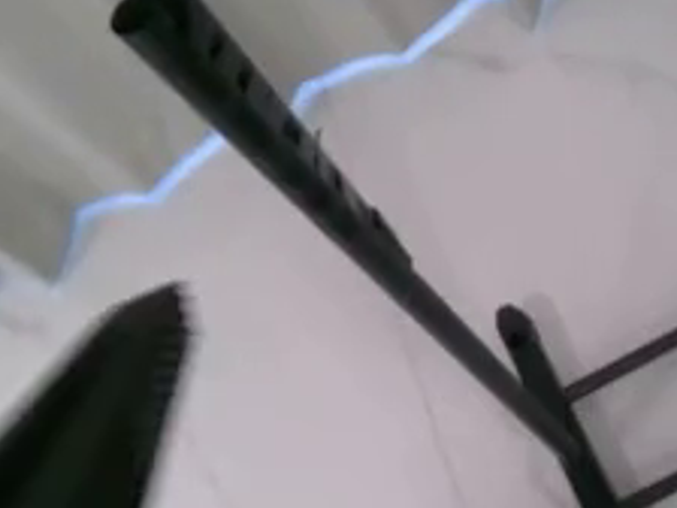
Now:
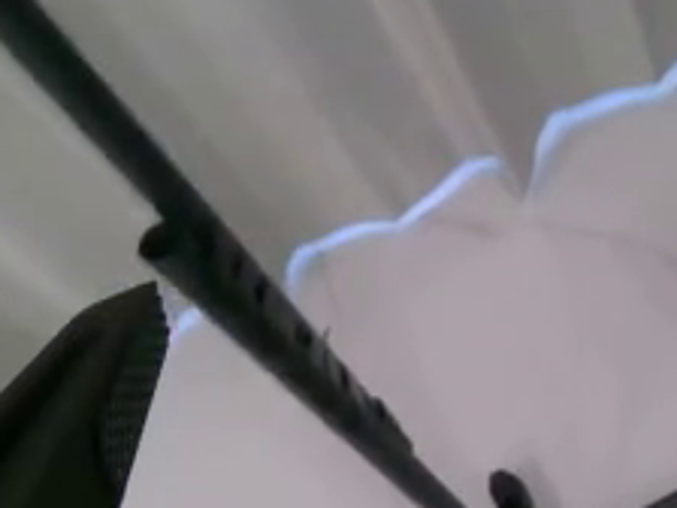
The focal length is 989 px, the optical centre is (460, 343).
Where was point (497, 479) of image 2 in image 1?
[504, 313]
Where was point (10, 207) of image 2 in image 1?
[2, 39]
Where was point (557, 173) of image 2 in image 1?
[568, 2]
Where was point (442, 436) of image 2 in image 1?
[448, 272]
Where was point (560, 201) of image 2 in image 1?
[572, 32]
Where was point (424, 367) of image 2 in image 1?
[431, 205]
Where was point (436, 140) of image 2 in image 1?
out of view
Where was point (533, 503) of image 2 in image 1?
[539, 338]
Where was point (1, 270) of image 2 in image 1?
out of view
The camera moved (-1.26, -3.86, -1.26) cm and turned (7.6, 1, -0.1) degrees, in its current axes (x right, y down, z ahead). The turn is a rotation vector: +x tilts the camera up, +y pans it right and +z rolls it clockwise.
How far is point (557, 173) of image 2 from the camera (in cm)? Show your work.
Same point in image 1: (568, 2)
Lens distortion: small
With the camera's turn undone = (568, 2) rotated by (-7.6, -1, 0.1) degrees = (547, 144)
Shift in y = 144 − 173 = -29 px
Pixels from centre = 144 − 343 = -199 px
Depth = (focal length × move down − pixels from centre × move ahead) ÷ shift = (989 × (-3.86) − (-199) × (-1.26)) ÷ (-29) = (-3817.54 − 250.74) ÷ (-29) = -4068.28 ÷ (-29) = 140.3 cm
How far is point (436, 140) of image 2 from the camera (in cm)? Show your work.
Same point in image 1: out of view, so can't triangulate
Depth ≈ 137.3 cm
